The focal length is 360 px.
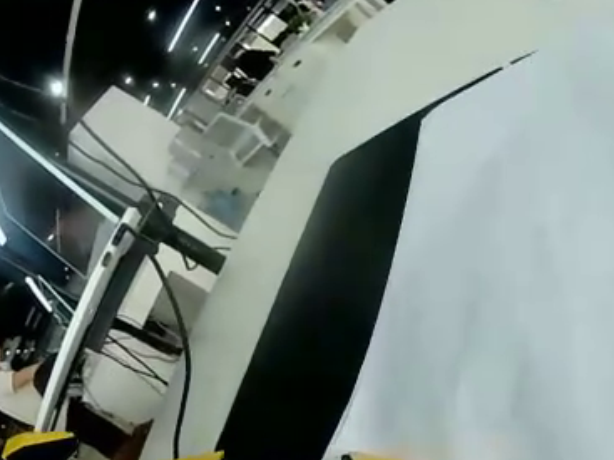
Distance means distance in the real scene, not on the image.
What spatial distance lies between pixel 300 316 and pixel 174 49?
5238 millimetres

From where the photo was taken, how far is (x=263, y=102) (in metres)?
2.730

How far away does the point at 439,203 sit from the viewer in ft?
0.557

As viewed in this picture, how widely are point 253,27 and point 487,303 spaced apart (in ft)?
17.213

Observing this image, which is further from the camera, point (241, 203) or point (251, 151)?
point (241, 203)

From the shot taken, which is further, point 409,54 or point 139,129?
point 139,129

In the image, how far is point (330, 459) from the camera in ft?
0.390

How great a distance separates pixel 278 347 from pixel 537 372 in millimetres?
160

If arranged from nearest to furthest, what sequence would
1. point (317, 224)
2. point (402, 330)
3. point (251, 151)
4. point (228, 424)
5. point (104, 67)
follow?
point (402, 330) < point (228, 424) < point (317, 224) < point (251, 151) < point (104, 67)

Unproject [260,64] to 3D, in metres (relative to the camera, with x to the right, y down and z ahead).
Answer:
(-0.559, -2.225, 4.308)

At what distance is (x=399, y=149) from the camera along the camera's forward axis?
0.799ft

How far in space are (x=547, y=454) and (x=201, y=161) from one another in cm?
379.9

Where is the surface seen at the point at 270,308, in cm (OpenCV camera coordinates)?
(-2.7, 5.7, 25.3)

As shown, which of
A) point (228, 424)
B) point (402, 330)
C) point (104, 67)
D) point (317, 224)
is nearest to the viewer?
point (402, 330)

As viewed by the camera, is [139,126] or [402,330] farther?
[139,126]

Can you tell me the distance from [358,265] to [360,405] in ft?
0.277

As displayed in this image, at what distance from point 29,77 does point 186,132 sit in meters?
1.892

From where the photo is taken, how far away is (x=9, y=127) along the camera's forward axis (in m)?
0.274

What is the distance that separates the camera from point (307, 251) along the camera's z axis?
0.263m

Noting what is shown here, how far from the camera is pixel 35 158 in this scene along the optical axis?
11.38 inches

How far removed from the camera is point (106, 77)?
386.5cm

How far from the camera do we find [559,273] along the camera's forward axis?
0.304ft

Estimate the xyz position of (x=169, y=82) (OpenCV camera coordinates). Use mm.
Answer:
(-1834, -2164, 4433)
